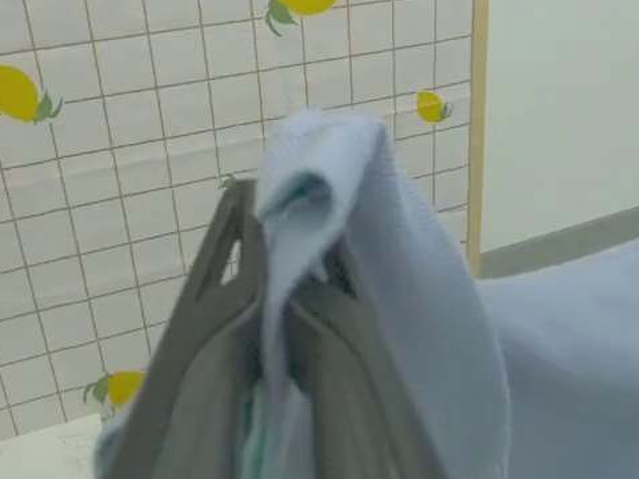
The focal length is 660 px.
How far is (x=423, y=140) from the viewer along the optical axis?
725mm

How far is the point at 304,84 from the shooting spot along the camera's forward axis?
635 millimetres

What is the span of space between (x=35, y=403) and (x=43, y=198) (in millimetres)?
227

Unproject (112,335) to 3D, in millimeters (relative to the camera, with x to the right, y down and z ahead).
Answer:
(-211, 97, 667)

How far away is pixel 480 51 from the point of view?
70.5 centimetres

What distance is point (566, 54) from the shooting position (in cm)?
94.6

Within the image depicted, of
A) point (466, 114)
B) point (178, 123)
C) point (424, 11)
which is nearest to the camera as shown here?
point (178, 123)

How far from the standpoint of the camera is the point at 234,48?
58.7 cm

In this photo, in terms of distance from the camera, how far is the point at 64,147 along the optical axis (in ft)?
1.840

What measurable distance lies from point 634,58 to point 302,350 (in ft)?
3.552

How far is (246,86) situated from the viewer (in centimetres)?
61.0

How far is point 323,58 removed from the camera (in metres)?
0.632

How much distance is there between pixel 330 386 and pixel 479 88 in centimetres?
70.1

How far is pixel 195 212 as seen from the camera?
642 millimetres

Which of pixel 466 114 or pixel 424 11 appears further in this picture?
pixel 466 114

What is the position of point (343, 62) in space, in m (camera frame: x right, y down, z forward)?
(0.025, -0.179, 0.642)

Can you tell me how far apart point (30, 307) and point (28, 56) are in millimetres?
243

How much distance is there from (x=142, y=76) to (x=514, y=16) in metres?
0.554

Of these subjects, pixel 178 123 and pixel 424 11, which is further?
pixel 424 11

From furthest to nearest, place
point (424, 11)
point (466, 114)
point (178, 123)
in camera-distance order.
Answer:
point (466, 114) > point (424, 11) > point (178, 123)

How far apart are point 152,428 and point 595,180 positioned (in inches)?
44.12

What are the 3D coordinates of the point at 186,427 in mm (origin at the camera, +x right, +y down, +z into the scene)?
(-13, 18, 65)
